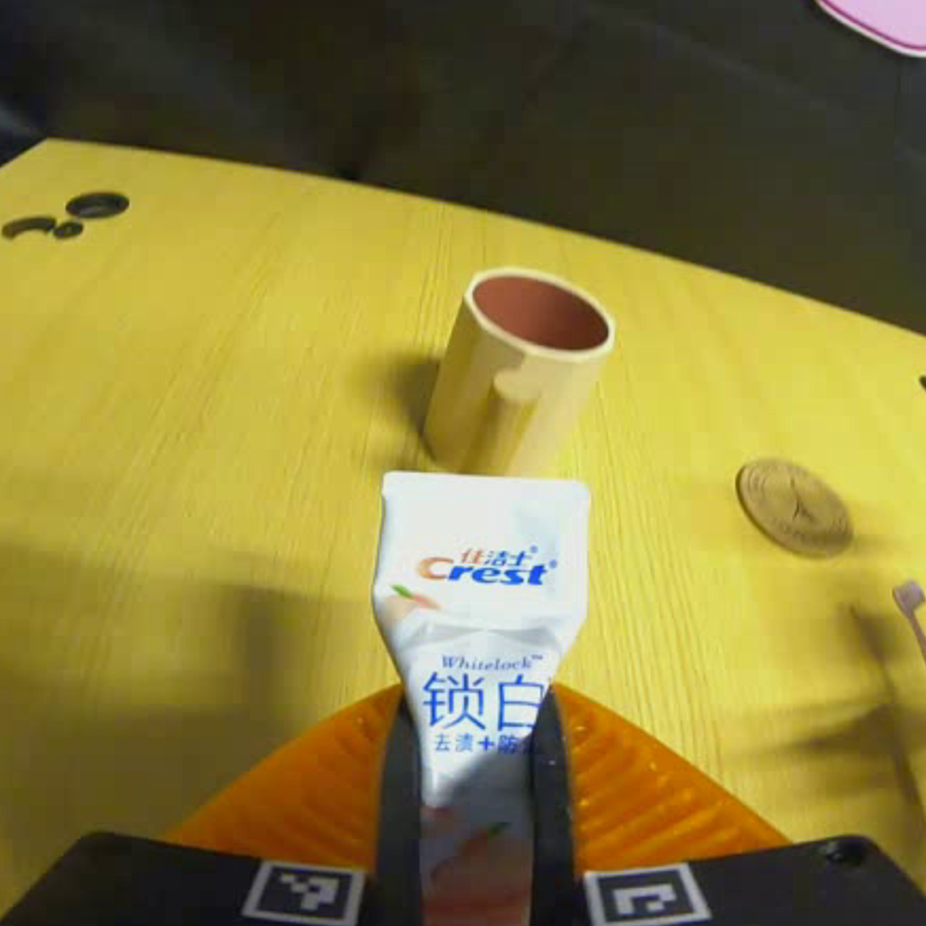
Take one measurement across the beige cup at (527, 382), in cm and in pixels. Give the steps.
Real size ≈ 7.5 cm
Edges: (444, 353), (588, 403)
Size in the image = √((588 - 444)² + (403 - 353)²) = 152 px
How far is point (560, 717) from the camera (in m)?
0.123
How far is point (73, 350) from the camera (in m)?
0.343
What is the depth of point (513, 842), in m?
0.101
